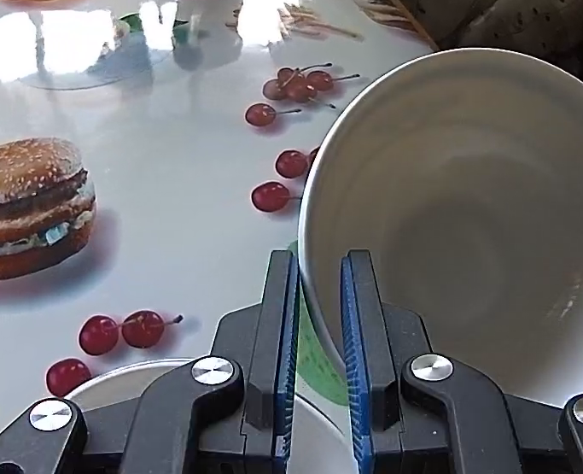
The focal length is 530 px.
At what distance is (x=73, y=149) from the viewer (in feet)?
0.891

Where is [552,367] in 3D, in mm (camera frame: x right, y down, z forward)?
(82, 45, 151)

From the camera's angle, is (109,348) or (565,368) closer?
(565,368)

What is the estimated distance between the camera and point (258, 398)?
0.264 ft

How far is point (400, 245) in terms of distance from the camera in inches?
6.48

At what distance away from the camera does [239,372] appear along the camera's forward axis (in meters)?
0.084

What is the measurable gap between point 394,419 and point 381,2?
15.02 inches

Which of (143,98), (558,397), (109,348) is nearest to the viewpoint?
(558,397)

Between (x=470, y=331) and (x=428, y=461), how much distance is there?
10.4 centimetres

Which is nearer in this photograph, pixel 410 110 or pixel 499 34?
pixel 410 110

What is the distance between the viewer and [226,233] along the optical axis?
265 mm

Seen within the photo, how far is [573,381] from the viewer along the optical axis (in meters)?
0.142

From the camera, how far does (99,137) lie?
0.278m

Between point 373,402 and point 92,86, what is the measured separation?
0.280 meters

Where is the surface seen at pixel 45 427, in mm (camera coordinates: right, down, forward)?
(-36, 30, 69)

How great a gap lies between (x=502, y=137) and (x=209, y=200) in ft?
0.528

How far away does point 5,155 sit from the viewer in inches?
10.25

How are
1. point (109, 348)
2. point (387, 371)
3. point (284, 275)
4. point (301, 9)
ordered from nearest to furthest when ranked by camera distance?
point (387, 371)
point (284, 275)
point (109, 348)
point (301, 9)

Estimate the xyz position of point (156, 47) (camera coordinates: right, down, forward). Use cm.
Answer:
(-9.0, -12.1, 32.0)

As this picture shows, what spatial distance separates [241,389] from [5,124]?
26.0cm

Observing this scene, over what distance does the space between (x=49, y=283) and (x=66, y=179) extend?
6.0cm

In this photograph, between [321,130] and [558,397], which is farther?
[321,130]

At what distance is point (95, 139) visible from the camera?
10.90 inches
